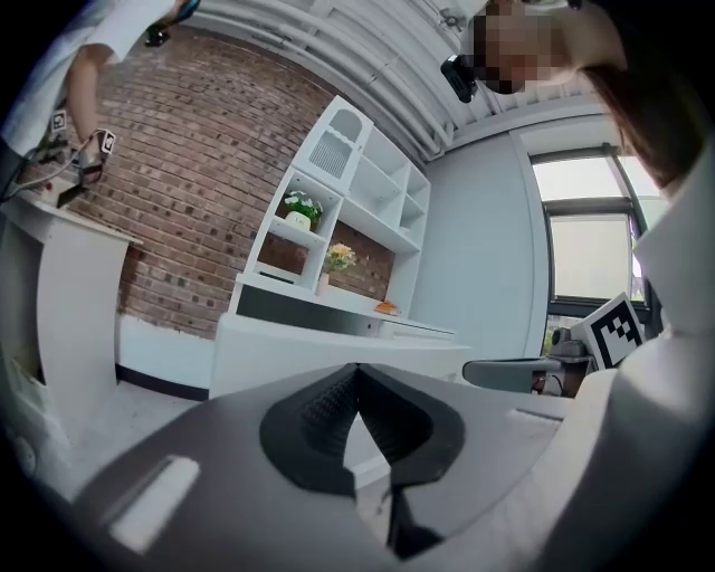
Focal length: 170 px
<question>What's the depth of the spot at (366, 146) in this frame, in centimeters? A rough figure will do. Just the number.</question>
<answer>104</answer>
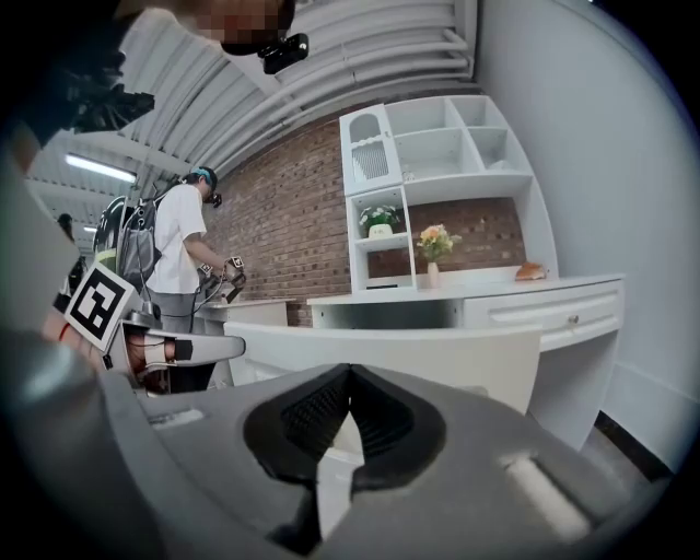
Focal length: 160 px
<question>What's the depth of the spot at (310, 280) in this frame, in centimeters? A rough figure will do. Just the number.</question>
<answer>123</answer>
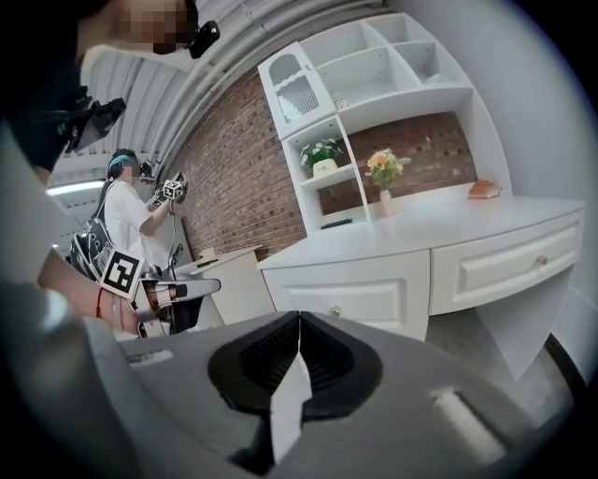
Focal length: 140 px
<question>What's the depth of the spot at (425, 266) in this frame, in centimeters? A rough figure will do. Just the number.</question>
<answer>19</answer>
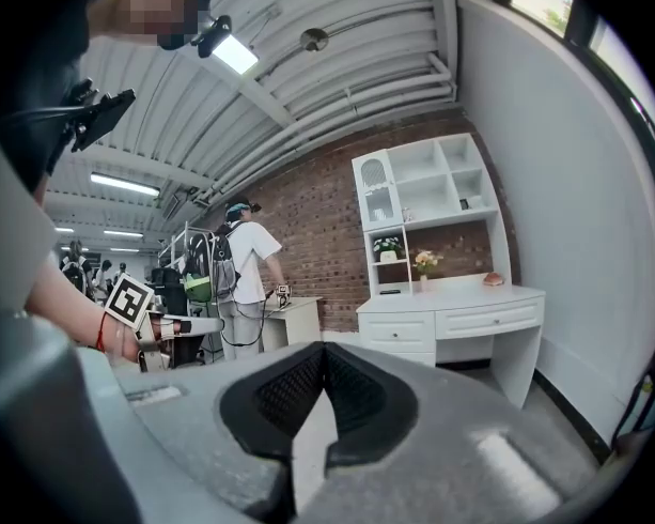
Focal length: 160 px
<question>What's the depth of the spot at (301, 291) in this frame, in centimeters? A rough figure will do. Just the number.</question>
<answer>180</answer>
